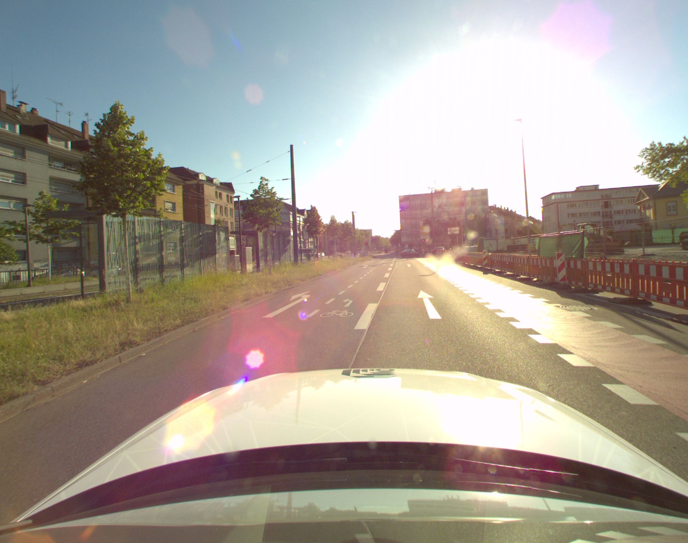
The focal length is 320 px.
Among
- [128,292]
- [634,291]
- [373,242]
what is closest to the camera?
[634,291]

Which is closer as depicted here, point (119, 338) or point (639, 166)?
point (119, 338)

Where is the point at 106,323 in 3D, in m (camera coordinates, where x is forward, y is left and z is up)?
(6.99, 4.79, -1.03)

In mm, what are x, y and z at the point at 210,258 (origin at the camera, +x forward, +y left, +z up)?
(16051, 6371, 673)

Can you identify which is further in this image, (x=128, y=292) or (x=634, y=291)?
(x=128, y=292)

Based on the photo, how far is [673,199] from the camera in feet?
182

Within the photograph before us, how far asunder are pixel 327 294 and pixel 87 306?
21.9ft

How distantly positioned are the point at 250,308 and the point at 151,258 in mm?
5465

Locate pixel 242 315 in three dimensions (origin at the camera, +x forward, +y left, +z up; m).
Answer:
(8.29, 2.49, -1.05)

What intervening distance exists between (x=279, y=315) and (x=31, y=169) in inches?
1796

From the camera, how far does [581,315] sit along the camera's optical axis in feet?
22.1

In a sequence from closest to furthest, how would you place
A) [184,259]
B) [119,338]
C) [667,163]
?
[119,338] → [184,259] → [667,163]

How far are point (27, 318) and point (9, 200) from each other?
40.8m

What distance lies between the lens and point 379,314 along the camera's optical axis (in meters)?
7.74

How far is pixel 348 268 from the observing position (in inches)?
1106

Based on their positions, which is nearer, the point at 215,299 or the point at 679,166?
the point at 215,299

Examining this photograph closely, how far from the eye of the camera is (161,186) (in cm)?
962

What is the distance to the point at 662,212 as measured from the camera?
56.9m

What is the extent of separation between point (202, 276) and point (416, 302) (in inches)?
355

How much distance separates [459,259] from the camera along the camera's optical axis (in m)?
31.4

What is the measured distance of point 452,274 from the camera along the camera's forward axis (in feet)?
59.1

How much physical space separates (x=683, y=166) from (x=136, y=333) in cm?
4497

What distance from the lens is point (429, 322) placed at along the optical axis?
671 centimetres
